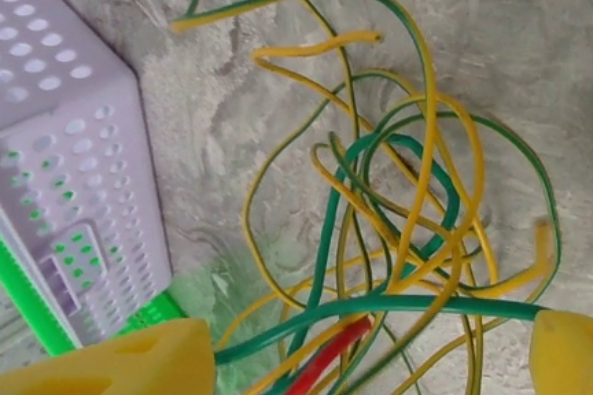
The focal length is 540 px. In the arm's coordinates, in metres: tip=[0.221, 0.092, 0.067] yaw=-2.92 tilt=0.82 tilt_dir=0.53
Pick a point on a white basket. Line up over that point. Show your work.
White basket: at (36, 120)
Spot straight below the gripper: (540, 183)
Error right in the image ≈ -0.206 m
Error up in the image ≈ -0.053 m, after correcting for the viewing angle (in raw pixels, the point is above the landing spot)
Image right, in the arm's axes = (cos(yaw), sin(yaw)) = (cos(-2.92), sin(-2.92)) = (-0.976, -0.220)
Image up, in the arm's axes = (-sin(yaw), cos(yaw)) = (0.220, -0.976)
Move = error right * image right + error up * image up = -0.206 * (-0.976, -0.220) + (-0.053) * (0.220, -0.976) = (0.189, 0.097) m
Goal = tip + move = (0.221, 0.092) + (0.189, 0.097) = (0.410, 0.189) m
Distance to move = sqrt(0.189^2 + 0.097^2) = 0.212 m
Lined up already (within 0.02 m)? 0.212 >= 0.02, so no
